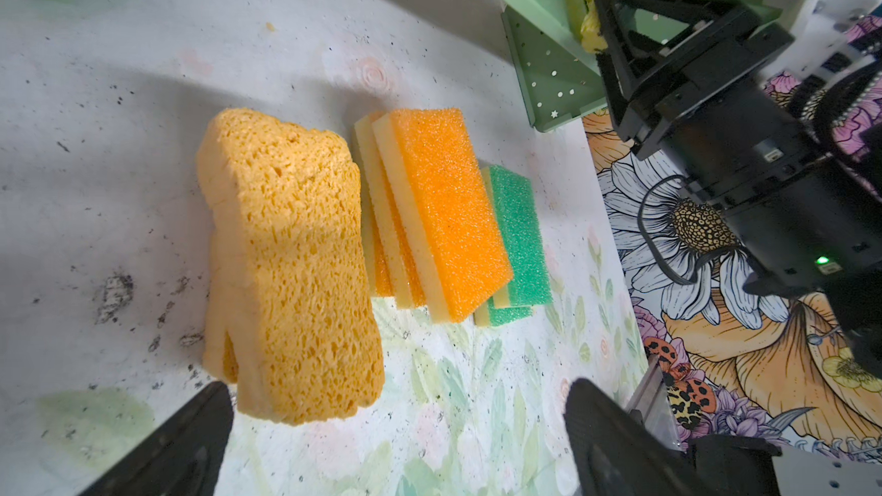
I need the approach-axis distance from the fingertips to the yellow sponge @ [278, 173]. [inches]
2.6 inches

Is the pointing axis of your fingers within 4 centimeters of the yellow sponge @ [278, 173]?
no

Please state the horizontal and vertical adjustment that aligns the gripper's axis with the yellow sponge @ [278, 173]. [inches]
left by 1.8 inches / up by 1.5 inches

